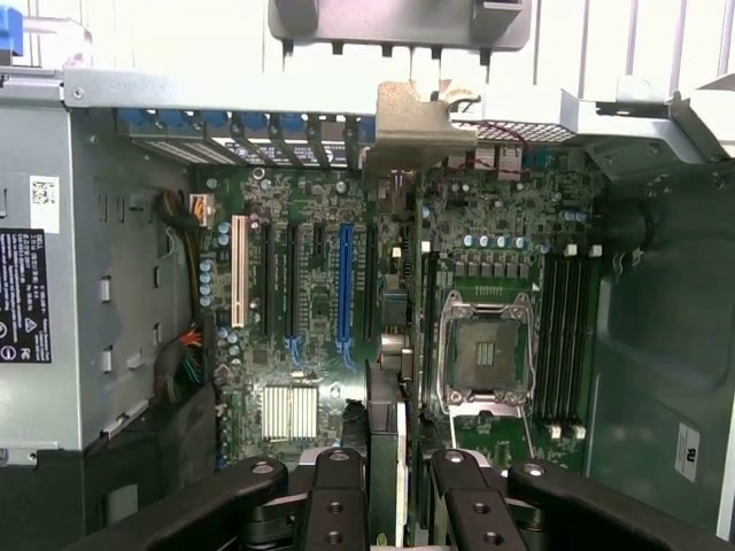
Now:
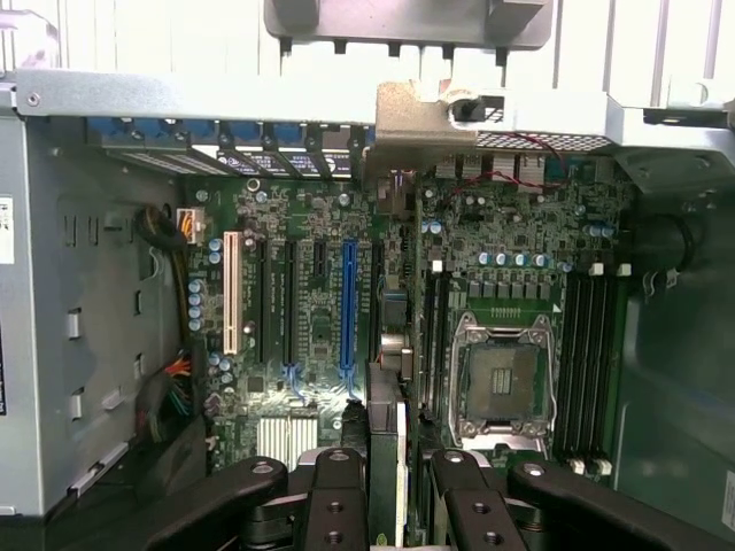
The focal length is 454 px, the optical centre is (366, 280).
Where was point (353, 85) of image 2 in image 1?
[346, 82]
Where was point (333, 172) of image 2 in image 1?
[331, 162]
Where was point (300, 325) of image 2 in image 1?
[301, 302]
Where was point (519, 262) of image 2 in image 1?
[501, 244]
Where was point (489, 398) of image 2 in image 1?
[474, 369]
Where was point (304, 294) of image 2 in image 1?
[305, 273]
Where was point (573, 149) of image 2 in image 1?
[547, 141]
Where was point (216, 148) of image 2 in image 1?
[227, 139]
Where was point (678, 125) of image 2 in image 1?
[629, 116]
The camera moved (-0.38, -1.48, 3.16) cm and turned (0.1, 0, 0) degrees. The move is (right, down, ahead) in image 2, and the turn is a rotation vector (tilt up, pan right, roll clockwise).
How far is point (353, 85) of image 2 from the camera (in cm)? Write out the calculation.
Match in image 1: (346, 82)
Lens distortion: small
Without the rotation = (346, 82) rotated by (-0.1, 0, 0) degrees = (346, 83)
Shift in x = 346 − 353 = -7 px, too small to triangulate
Estimated depth ≈ 16.8 cm
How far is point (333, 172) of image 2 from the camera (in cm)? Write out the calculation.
Match in image 1: (331, 162)
Lens distortion: small
Without the rotation = (331, 162) rotated by (-0.1, 0, 0) degrees = (331, 163)
Shift in y = 163 − 172 = -9 px, too small to triangulate
Estimated depth ≈ 28.6 cm
